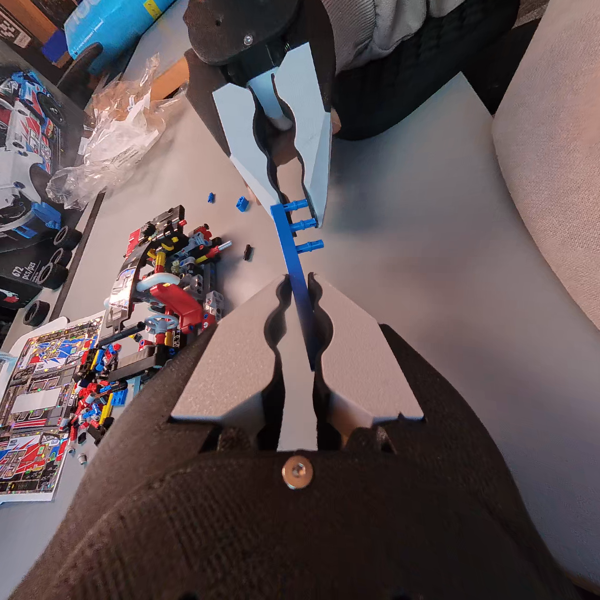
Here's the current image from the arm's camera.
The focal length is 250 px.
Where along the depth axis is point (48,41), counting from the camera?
I'd say 210.2 centimeters.

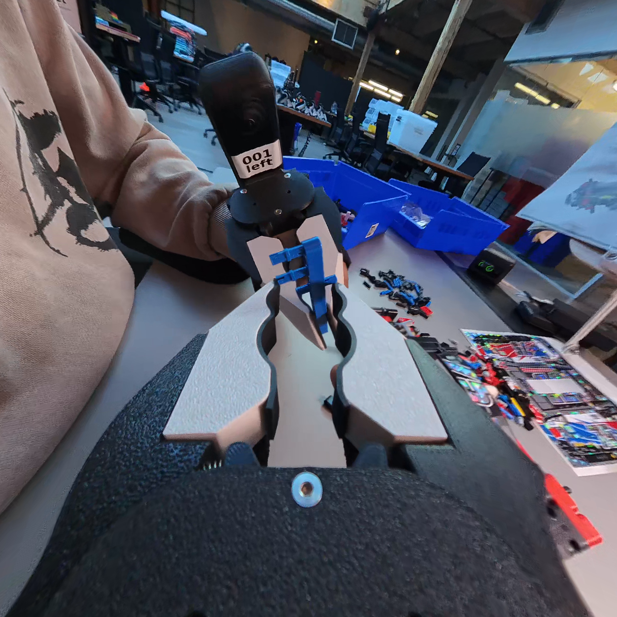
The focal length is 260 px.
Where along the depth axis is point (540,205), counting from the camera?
I'd say 43.4 centimeters.

